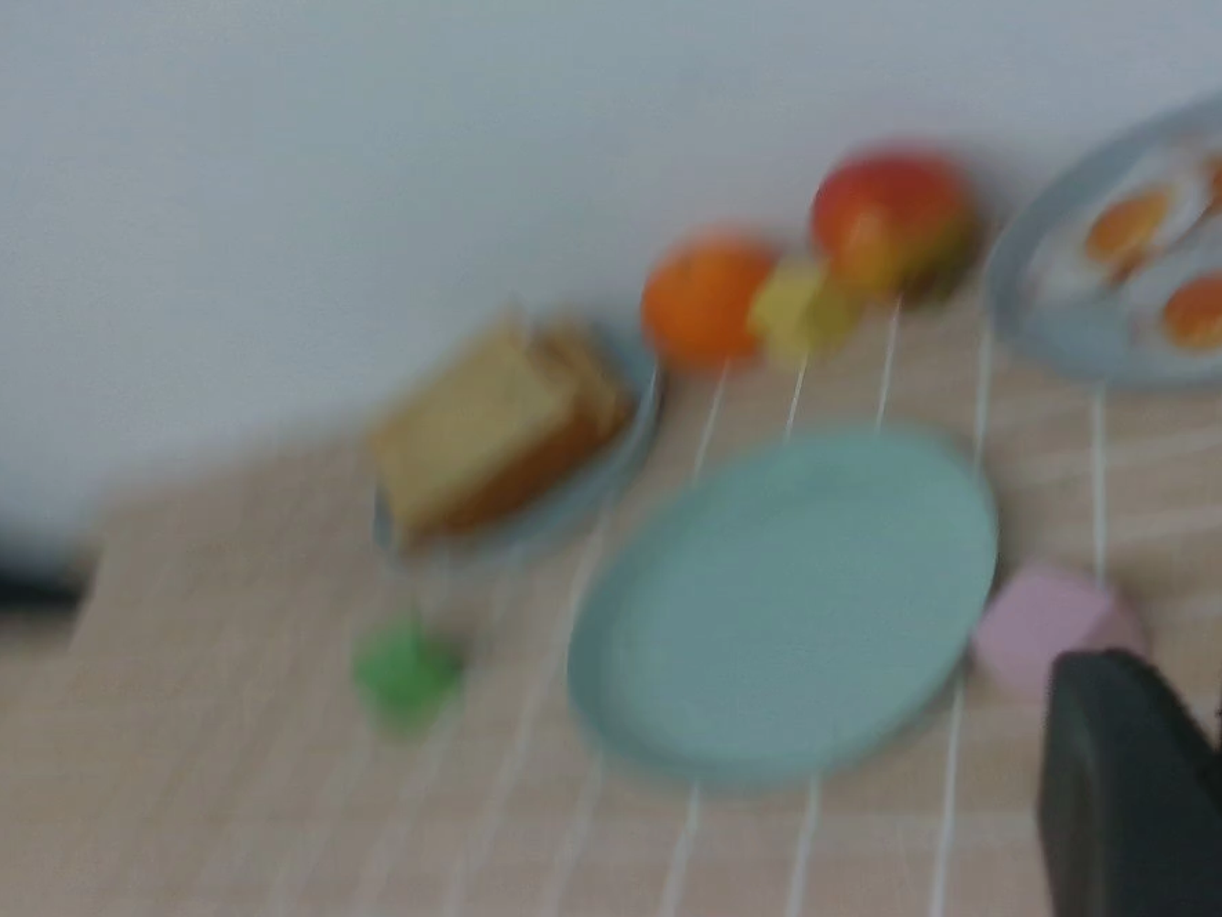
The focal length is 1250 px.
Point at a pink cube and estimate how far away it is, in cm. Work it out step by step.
Pixel: (1052, 615)
Opposite edges: (976, 656), (1117, 596)
Span in the image = √((1117 - 976)² + (656 - 596)²) = 153 px
Physical span ≈ 4.8 cm
Distance = focal length × physical span / span in the image = 1250 × 4.8 / 153 = 39.2 cm
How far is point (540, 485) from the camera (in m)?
0.640
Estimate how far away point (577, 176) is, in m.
0.680
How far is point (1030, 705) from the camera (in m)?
0.410
